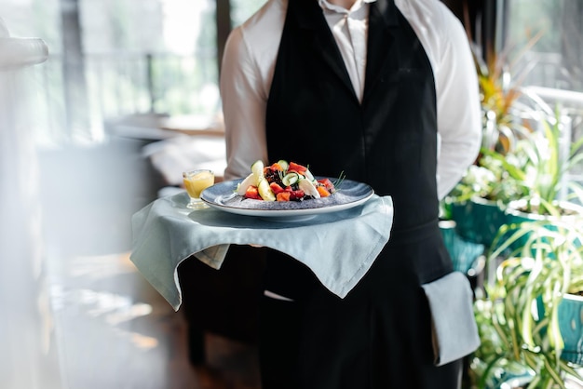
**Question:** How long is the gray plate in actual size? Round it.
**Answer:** 1 foot

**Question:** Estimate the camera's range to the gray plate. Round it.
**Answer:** 5 feet

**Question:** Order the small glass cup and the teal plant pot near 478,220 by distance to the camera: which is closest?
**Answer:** the small glass cup

